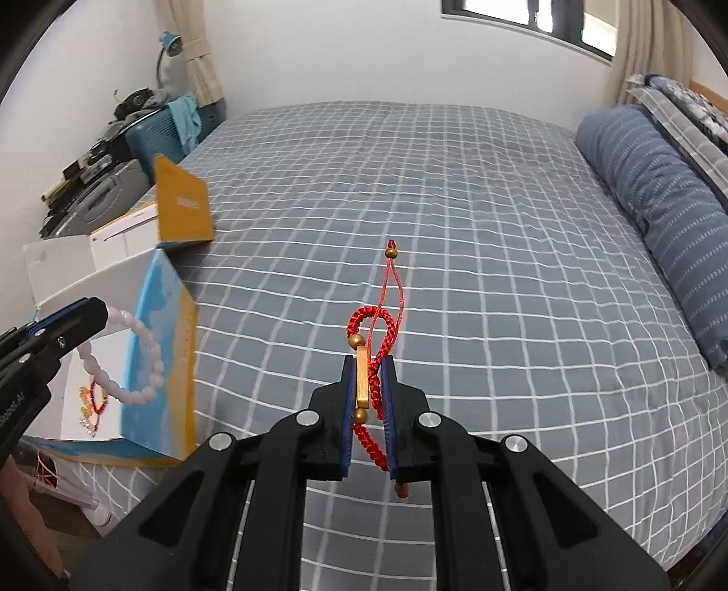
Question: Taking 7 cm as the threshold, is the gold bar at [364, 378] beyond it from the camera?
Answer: yes

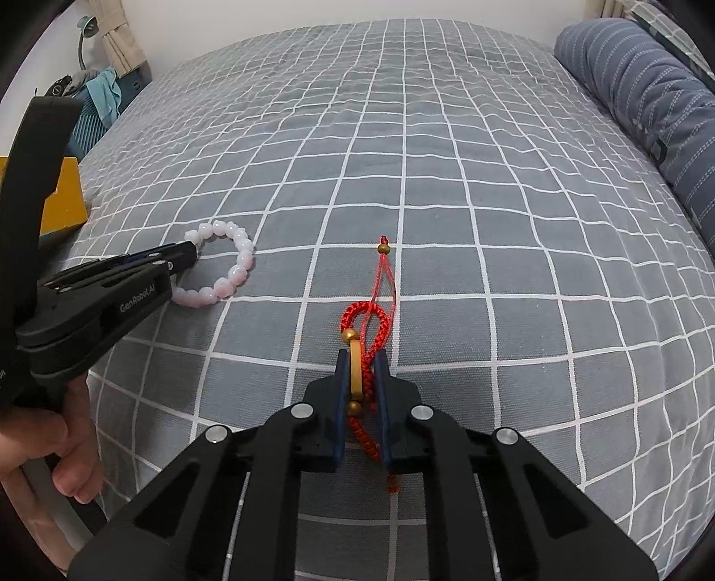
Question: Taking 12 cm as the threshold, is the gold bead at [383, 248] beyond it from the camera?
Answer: yes

